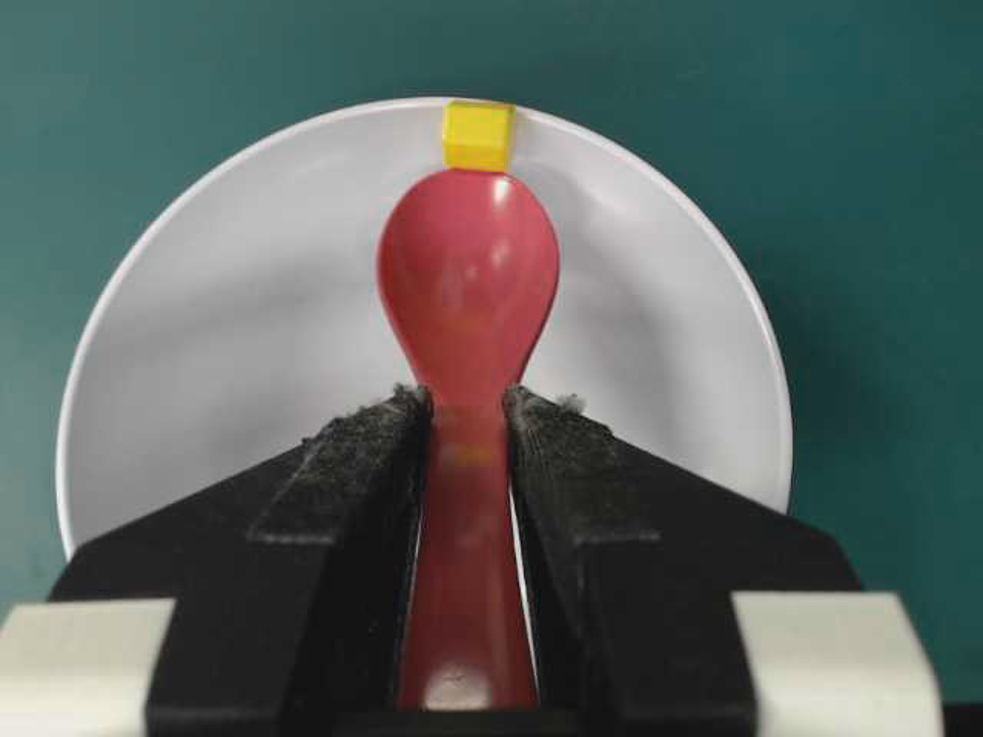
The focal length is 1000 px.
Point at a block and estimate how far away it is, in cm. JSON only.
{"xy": [476, 126], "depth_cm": 20.6}
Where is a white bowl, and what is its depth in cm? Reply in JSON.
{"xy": [237, 330], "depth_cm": 25.2}
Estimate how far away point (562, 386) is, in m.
0.267
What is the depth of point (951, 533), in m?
0.261
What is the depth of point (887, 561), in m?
0.260
